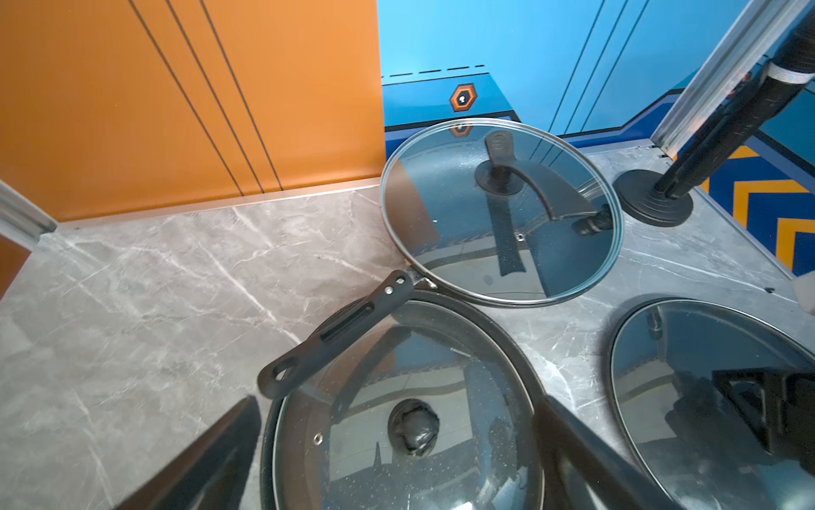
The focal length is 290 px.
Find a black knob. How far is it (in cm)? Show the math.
Position in the image: (412, 426)
Edge pixels: (388, 419), (437, 435)
Size in the image = √((437 - 388)² + (435 - 419)²) = 52 px
Physical size ≈ 4.3 cm
Distance from the camera = focal length × physical size / size in the image = 290 × 4.3 / 52 = 24.0 cm
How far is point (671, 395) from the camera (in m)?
0.316
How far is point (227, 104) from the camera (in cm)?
41.1
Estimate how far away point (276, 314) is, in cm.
38.5
